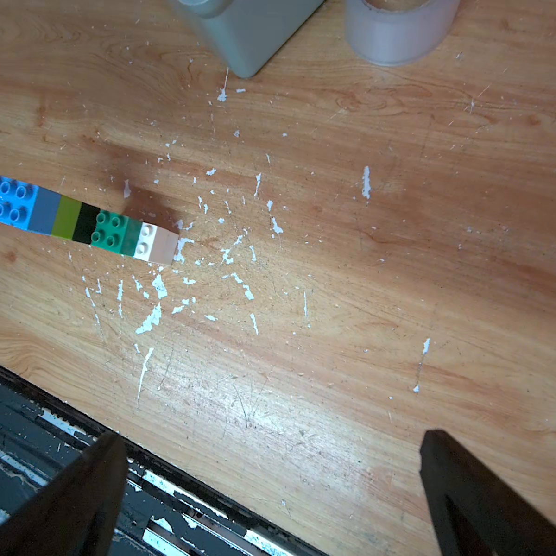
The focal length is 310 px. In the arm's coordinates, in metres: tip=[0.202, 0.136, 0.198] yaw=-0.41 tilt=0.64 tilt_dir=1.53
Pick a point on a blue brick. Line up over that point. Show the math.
Blue brick: at (9, 201)
Spot straight below the gripper: (328, 360)
Gap right in the image ~ -0.219 m
Gap up in the image ~ 0.113 m
Image right, in the arm's axes = (cos(yaw), sin(yaw)) = (cos(-0.41), sin(-0.41)) = (0.917, -0.399)
Image up, in the arm's axes = (-sin(yaw), cos(yaw)) = (0.399, 0.917)
Move = gap right * image right + gap up * image up = -0.219 * (0.917, -0.399) + 0.113 * (0.399, 0.917) = (-0.156, 0.191) m
Target = tip + move = (0.202, 0.136) + (-0.156, 0.191) = (0.046, 0.327) m
Distance to move = sqrt((-0.156)**2 + 0.191**2) = 0.247 m
Lined up before the move (within 0.02 m)? 0.247 >= 0.02, so no
